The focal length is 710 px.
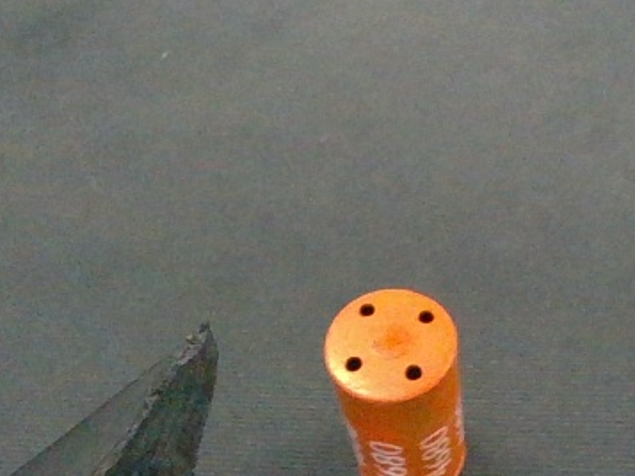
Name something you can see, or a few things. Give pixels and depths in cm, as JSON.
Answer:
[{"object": "orange cap", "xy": [395, 393], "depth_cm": 22.7}]

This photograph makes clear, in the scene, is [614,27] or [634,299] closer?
[634,299]

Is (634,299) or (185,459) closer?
(185,459)

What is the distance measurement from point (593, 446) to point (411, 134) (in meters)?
0.232

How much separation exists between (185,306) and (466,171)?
17.4cm

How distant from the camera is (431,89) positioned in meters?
0.484

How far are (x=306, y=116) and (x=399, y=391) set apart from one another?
0.290m

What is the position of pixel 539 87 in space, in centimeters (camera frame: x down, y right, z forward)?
(-10.2, 15.0, 46.7)

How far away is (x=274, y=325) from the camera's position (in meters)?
0.356

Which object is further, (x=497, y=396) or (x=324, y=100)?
(x=324, y=100)

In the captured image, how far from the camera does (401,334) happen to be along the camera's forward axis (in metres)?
0.242

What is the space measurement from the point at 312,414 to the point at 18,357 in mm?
152

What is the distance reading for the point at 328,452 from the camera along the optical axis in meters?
0.303

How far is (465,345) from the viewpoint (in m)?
0.327

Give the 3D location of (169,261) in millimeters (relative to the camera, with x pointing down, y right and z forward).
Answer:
(13, -78, 402)

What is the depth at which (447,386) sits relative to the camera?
0.235m

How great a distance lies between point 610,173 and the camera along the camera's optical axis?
39.5 centimetres

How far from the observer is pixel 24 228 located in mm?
444
